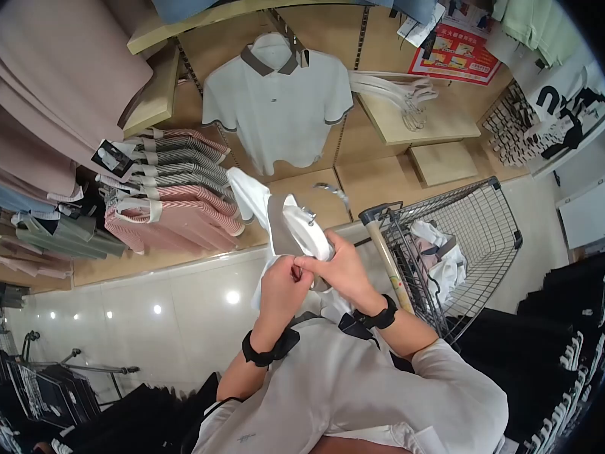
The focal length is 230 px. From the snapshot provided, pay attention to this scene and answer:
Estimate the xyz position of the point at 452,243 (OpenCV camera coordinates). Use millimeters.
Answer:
(701, 74, 917)

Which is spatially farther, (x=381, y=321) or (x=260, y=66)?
(x=260, y=66)

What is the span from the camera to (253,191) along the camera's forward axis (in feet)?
1.37

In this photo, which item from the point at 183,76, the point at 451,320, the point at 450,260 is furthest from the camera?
the point at 450,260

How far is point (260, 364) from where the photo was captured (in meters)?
0.33

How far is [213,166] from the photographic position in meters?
0.82

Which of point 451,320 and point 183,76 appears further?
point 451,320

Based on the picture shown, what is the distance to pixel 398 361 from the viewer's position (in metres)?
0.47

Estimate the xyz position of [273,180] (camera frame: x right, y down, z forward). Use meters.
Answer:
(-0.178, -0.288, 1.405)

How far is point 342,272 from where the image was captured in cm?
33.4

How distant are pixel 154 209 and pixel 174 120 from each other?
38.2cm

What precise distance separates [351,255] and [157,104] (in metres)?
0.48

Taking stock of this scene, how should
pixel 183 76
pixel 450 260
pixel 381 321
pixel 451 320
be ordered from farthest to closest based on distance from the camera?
pixel 450 260
pixel 451 320
pixel 183 76
pixel 381 321

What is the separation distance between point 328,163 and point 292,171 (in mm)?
236

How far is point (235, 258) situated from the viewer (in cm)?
135.1

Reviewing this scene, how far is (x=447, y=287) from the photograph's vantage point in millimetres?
835

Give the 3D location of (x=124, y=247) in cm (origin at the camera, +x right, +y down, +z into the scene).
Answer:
(-111.1, 13.2, 113.5)

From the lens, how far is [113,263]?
122.4 centimetres

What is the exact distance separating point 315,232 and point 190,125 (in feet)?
2.48

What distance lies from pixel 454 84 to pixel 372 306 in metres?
1.22

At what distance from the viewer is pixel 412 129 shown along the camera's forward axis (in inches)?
29.97

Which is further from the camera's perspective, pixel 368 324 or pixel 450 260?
pixel 450 260

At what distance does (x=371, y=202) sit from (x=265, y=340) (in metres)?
1.17
